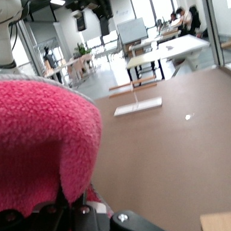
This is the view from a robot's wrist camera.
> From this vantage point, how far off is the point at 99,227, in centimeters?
Approximately 10.7 centimeters
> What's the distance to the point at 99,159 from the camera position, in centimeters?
Approximately 79.9 centimeters
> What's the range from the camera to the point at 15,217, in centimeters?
Approximately 10.6 centimeters
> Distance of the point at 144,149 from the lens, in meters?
Approximately 0.777 meters
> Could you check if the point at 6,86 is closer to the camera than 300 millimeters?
Yes
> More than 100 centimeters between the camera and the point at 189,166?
No
